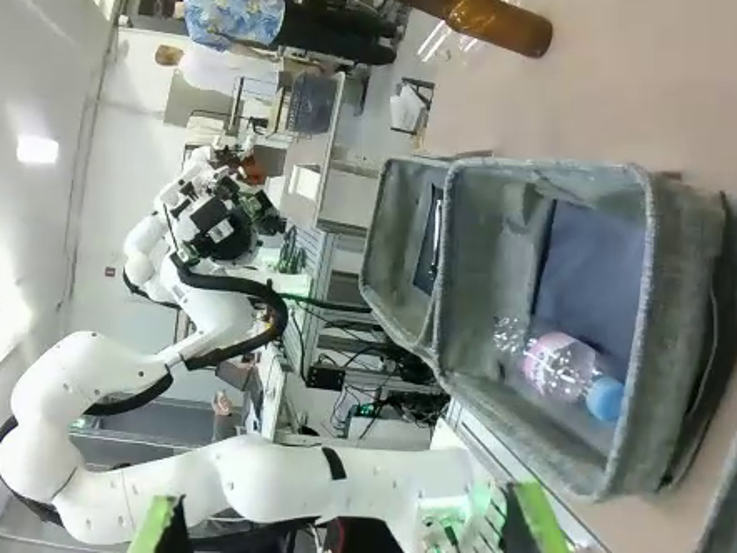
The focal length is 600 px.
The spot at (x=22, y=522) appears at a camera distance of 3.43m.
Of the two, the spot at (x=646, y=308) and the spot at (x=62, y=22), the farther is the spot at (x=62, y=22).
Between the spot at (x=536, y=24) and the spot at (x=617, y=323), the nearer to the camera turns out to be the spot at (x=617, y=323).
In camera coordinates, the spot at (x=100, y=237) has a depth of 5.33m.
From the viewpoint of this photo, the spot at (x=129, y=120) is 5.13m away.
